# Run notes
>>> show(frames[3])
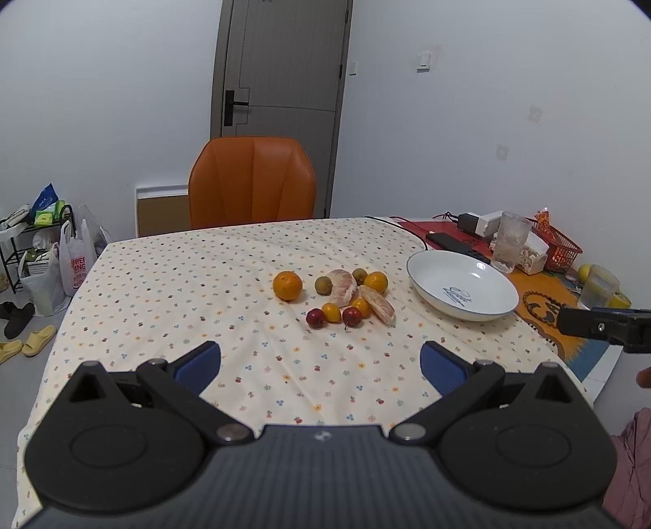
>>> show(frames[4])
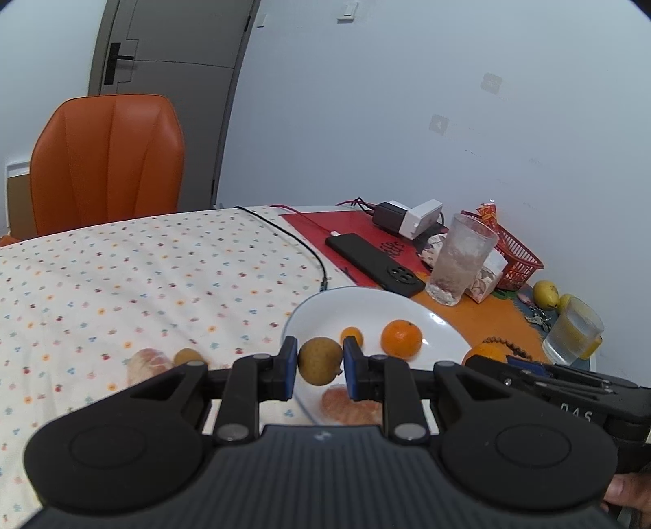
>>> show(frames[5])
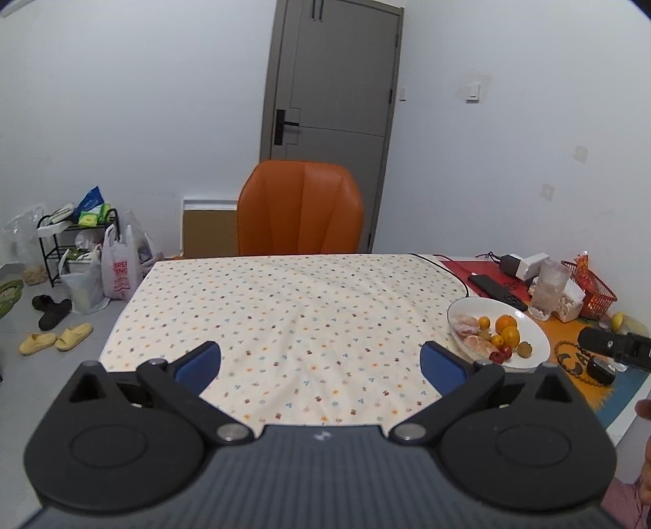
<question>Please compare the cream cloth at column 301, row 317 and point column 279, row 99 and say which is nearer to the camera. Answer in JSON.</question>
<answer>{"estimate": "cream cloth at column 301, row 317"}</answer>
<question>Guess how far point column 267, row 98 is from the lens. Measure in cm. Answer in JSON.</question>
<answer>{"estimate_cm": 166.6}</answer>
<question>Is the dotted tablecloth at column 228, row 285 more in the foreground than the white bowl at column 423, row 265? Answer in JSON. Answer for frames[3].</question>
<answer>{"estimate": true}</answer>
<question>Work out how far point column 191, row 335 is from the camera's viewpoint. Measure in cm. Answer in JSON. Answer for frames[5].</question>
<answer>{"estimate_cm": 42.1}</answer>
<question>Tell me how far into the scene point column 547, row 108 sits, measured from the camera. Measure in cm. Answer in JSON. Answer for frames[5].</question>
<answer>{"estimate_cm": 75.2}</answer>
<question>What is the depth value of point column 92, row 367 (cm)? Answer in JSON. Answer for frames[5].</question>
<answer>{"estimate_cm": 7.4}</answer>
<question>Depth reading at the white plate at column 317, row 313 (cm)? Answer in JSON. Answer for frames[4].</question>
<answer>{"estimate_cm": 29.5}</answer>
